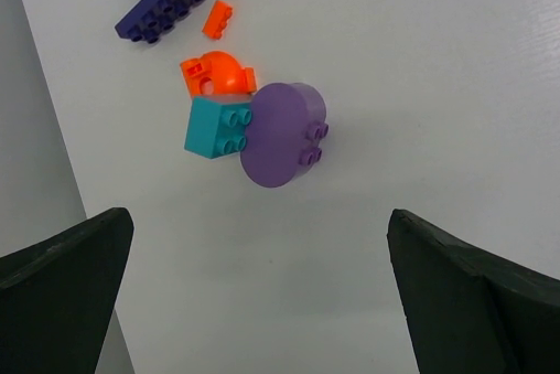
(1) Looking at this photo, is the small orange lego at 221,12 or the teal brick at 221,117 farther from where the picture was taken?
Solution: the small orange lego
